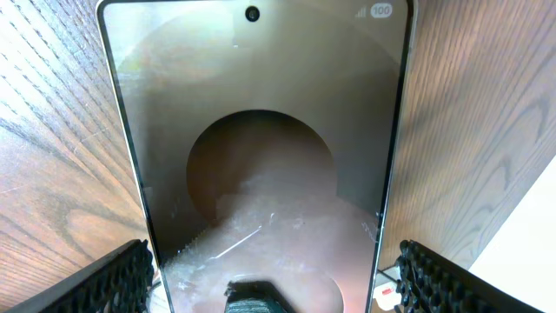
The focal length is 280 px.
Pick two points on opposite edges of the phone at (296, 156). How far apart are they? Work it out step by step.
Real span ≈ 6.8 cm
Endpoints: (130, 156), (393, 156)
Span in the image = 393 - 130 = 263 px
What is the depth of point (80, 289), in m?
0.063
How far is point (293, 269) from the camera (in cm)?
9.1
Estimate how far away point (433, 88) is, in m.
0.248
